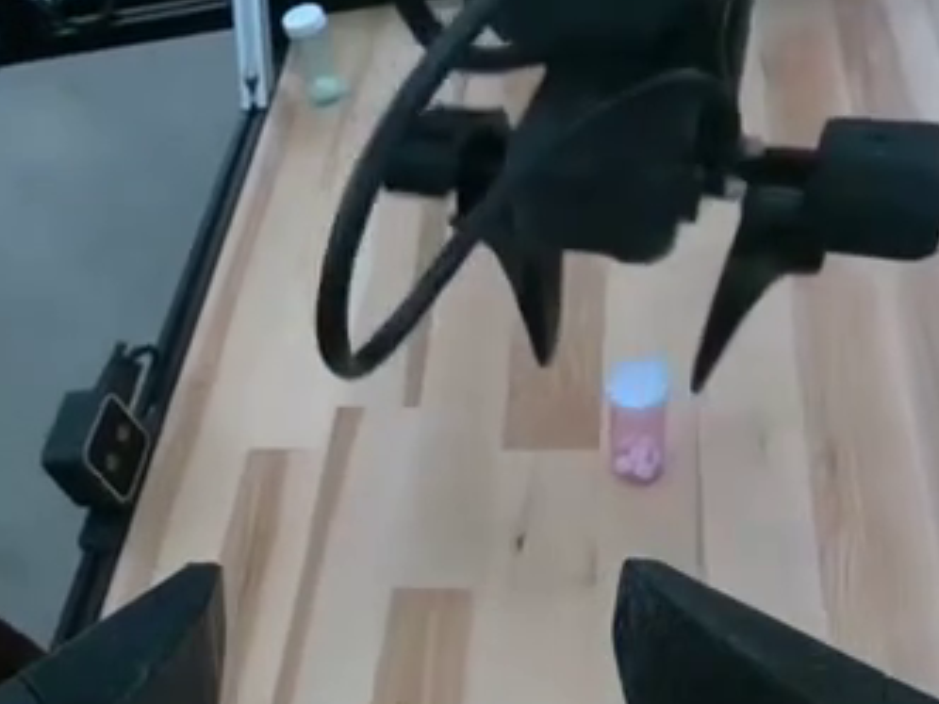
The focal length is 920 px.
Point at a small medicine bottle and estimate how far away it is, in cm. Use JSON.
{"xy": [306, 18], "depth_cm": 59.2}
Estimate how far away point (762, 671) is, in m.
0.076
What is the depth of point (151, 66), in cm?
239.4
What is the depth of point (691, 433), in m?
0.419
